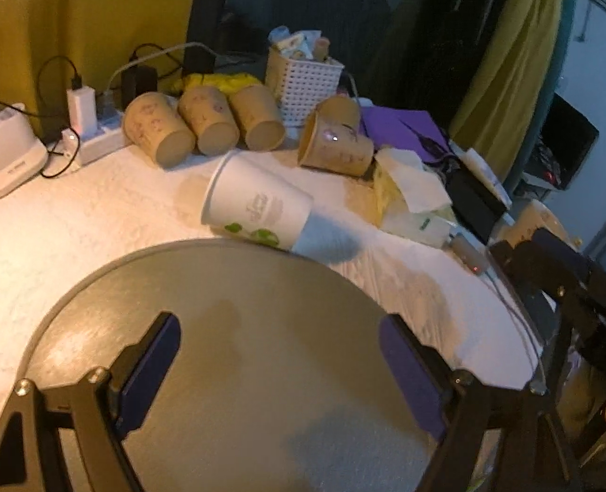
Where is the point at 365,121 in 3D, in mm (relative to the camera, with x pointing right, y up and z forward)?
(107, 205, 439)

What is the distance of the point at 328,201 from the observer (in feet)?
1.09

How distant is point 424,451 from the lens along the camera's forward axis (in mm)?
165

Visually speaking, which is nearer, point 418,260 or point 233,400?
point 233,400

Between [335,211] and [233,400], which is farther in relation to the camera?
[335,211]

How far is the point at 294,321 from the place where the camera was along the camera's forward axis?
0.707 ft

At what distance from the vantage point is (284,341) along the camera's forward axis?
20.3 centimetres

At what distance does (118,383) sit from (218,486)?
0.383ft

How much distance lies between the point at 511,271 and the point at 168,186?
17.71 inches

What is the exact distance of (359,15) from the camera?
1.954 ft

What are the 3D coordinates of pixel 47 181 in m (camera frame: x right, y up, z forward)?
(-0.299, 0.076, 0.234)

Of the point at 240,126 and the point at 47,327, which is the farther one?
the point at 240,126

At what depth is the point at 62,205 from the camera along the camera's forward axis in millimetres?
222

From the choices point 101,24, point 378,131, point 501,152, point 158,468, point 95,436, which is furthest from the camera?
point 501,152

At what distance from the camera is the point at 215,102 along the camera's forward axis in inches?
12.41

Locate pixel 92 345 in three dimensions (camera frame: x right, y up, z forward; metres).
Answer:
(-0.145, -0.071, 0.153)

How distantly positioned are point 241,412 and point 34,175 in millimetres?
358

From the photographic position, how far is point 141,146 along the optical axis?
0.28m

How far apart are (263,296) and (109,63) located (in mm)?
360

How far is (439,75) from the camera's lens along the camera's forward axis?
793 mm

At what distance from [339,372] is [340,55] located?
78.9 cm

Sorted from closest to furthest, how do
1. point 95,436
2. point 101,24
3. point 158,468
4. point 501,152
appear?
point 95,436, point 158,468, point 101,24, point 501,152

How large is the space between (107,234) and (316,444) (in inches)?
9.61
